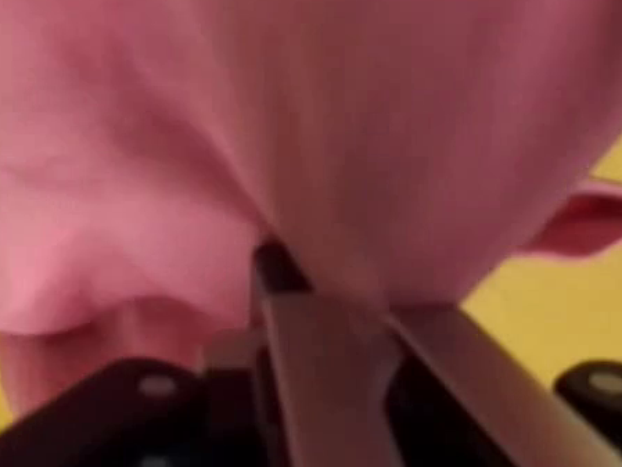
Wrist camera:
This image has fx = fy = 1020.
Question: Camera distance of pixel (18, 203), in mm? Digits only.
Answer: 254

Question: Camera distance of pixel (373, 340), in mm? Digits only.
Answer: 133

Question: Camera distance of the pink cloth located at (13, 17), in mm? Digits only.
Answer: 232

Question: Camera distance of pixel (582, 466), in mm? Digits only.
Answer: 105

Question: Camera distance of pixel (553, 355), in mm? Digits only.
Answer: 486

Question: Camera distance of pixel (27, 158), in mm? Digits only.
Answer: 249

